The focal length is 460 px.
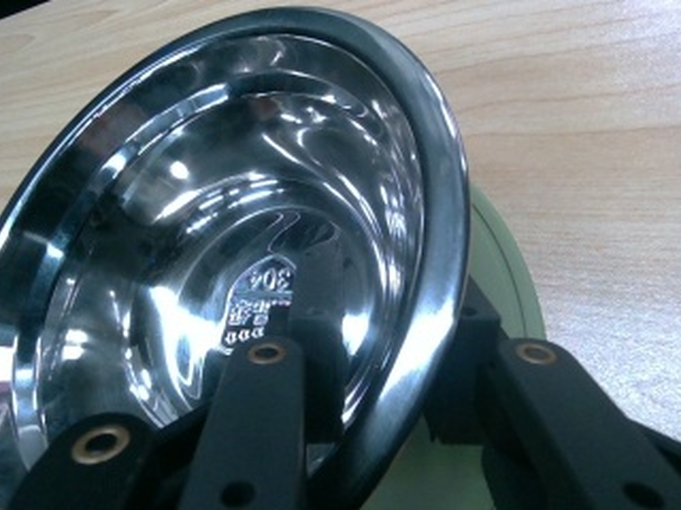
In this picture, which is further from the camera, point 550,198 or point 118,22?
point 118,22

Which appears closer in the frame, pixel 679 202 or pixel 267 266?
pixel 679 202

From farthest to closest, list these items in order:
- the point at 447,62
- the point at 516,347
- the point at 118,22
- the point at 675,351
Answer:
the point at 118,22, the point at 447,62, the point at 675,351, the point at 516,347

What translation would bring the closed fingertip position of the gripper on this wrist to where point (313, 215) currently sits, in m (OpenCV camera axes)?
(-0.015, -0.018, 0.019)

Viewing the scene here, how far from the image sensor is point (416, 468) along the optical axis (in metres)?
0.103

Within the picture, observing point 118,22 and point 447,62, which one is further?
point 118,22

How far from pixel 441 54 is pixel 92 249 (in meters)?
0.136

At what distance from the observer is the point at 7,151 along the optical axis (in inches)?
10.57

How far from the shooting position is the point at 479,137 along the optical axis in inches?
5.30

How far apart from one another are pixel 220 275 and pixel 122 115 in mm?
67

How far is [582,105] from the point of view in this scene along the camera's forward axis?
0.125 m

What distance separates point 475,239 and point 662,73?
0.064 meters

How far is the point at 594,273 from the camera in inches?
4.22

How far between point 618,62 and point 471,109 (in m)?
0.039

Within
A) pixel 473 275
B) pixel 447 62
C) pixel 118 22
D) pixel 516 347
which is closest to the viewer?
pixel 516 347

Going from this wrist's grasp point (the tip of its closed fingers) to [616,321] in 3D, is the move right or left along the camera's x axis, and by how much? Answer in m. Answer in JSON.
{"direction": "right", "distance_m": 0.053}

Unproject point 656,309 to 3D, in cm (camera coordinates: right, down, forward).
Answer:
(6.7, 1.2, 9.9)

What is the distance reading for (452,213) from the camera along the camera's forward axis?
7.3cm

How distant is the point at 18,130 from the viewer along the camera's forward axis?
0.275 metres

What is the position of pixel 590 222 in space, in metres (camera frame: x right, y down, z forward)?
(0.060, -0.008, 0.112)

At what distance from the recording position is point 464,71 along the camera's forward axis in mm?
146

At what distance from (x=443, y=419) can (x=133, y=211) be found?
129mm

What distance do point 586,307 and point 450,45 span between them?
0.316 feet

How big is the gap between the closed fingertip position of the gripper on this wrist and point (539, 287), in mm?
41

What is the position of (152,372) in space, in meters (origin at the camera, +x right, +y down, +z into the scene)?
(-0.056, 0.035, 0.137)

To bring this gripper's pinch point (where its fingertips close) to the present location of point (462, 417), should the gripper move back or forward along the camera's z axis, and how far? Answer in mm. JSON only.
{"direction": "back", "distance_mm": 36}

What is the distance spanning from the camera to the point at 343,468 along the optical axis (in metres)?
0.064
